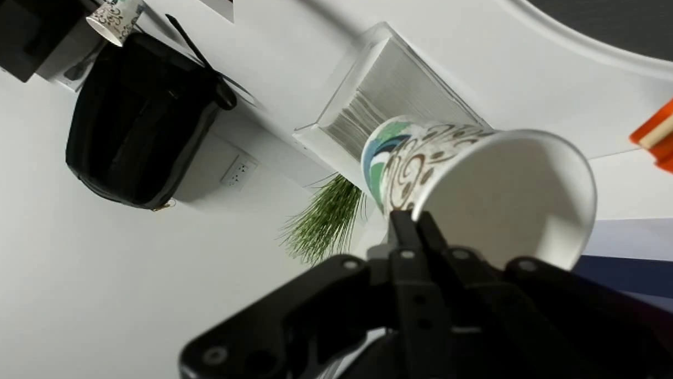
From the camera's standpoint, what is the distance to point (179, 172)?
1108mm

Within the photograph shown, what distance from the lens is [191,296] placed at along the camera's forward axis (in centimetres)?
121.3

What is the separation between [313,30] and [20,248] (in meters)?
0.997

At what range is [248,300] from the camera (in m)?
1.263

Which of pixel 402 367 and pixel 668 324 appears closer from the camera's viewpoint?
pixel 402 367

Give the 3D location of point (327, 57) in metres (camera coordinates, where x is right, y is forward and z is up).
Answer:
(-0.017, 0.739, 0.239)

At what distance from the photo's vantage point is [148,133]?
1047 millimetres

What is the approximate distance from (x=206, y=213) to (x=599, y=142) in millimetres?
1049

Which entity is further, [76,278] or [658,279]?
[76,278]

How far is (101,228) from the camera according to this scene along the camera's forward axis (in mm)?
1155

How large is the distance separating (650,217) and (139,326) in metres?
1.210

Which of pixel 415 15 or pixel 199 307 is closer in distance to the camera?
pixel 415 15

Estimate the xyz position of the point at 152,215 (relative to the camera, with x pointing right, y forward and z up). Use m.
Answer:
(-0.548, 1.203, -0.078)

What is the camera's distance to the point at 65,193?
113.3 cm

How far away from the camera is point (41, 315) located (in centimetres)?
108.6

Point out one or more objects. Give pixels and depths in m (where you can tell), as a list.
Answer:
- coffee cup [477,182]
- green plant [329,220]: 0.911 m

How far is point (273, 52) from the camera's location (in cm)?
83.1

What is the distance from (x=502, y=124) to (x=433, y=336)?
23.86 inches
